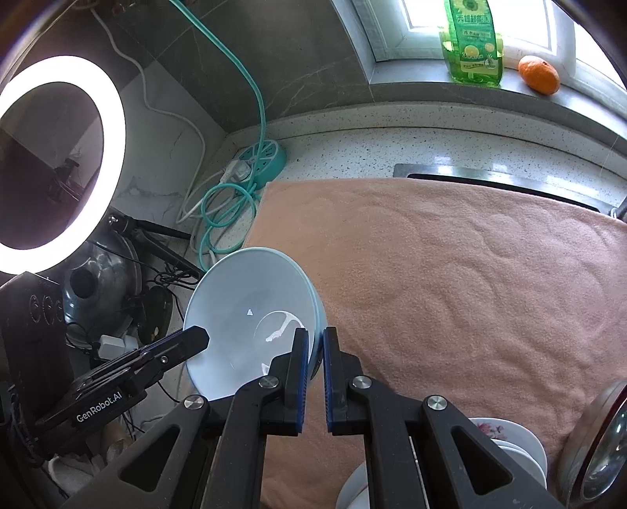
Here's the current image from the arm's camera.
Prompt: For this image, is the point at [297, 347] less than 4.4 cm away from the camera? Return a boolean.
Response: false

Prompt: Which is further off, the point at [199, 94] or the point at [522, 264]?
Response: the point at [199, 94]

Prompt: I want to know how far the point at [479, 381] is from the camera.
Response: about 16.1 cm

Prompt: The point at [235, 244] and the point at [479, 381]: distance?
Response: about 37.8 cm

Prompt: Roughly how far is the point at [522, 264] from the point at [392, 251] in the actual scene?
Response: about 14.2 cm

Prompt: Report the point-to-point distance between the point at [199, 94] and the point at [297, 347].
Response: about 54.7 cm

